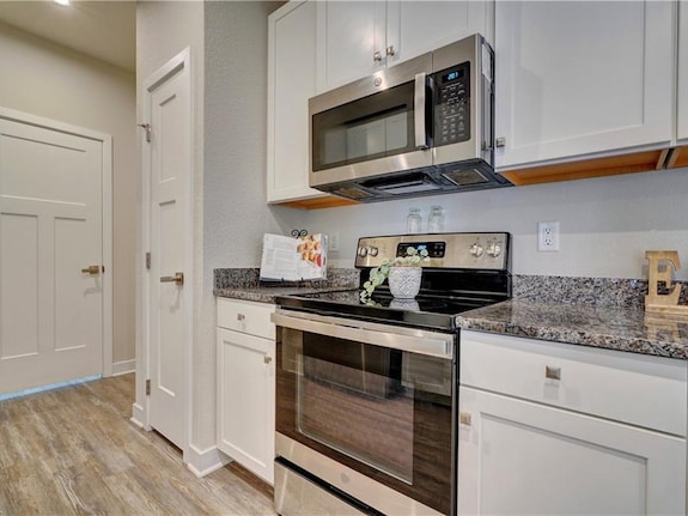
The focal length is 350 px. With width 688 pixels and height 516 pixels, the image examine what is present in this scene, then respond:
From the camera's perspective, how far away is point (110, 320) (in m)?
3.10

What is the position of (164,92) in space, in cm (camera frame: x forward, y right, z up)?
(203, -104, 96)

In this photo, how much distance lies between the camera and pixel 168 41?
6.54ft

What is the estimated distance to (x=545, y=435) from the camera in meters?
0.87

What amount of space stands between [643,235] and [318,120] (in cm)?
134

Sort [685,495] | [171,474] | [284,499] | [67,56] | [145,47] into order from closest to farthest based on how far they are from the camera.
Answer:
[685,495] → [284,499] → [171,474] → [145,47] → [67,56]

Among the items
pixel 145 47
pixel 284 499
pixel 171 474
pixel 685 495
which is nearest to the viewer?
pixel 685 495

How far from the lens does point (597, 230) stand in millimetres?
1308

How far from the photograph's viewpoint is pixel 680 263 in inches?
45.3

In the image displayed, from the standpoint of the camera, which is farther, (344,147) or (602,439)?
(344,147)

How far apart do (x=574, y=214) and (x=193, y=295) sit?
173cm

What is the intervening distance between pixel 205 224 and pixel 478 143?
4.20 feet

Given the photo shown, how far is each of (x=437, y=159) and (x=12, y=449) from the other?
263cm

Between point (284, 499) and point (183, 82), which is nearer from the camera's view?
point (284, 499)

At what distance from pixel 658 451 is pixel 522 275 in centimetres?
79

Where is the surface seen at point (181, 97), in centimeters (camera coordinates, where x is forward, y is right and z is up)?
(190, -88, 86)

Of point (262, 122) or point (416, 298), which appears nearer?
point (416, 298)

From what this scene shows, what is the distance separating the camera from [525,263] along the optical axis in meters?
1.45

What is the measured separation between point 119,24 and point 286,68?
1.70 metres

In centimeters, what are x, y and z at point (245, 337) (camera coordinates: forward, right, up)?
(161, -45, -36)

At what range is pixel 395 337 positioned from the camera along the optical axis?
1.06 metres

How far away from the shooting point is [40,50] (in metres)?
2.75

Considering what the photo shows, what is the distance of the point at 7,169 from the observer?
259 cm
